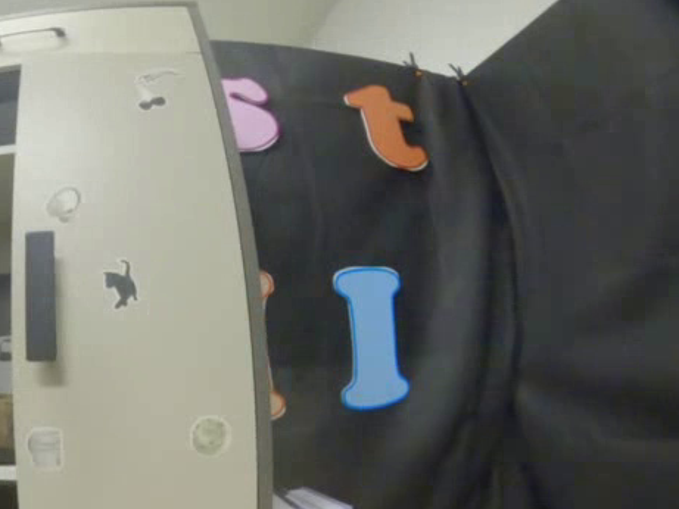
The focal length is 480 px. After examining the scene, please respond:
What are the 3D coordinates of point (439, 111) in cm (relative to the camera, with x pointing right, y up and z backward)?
(32.1, 44.7, -126.7)

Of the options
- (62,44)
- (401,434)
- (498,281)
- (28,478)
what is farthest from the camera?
(498,281)

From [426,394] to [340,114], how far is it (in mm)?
723

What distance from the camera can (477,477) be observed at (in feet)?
3.21

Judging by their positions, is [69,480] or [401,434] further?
[401,434]

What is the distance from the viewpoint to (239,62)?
1.06 metres

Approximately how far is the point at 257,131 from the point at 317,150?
0.14m

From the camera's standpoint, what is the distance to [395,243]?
1.04 meters

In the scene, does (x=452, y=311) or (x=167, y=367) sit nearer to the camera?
(x=167, y=367)

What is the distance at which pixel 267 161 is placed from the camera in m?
0.97

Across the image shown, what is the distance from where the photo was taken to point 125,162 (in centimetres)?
49.0

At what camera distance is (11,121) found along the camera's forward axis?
24.97 inches

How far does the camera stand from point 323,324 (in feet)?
2.98

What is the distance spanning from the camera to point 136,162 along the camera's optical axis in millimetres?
495

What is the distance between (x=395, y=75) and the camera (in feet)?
4.16

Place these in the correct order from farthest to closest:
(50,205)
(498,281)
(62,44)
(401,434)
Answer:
1. (498,281)
2. (401,434)
3. (62,44)
4. (50,205)

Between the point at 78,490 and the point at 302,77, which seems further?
the point at 302,77

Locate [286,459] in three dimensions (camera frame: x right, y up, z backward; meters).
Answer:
(-0.073, -0.422, -0.799)

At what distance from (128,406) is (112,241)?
0.20 metres

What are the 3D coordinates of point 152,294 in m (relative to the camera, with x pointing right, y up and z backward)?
(-0.187, -0.045, -0.445)

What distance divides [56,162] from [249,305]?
0.932ft

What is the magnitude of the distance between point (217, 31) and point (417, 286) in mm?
1870

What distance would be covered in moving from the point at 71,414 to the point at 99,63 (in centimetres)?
51.4
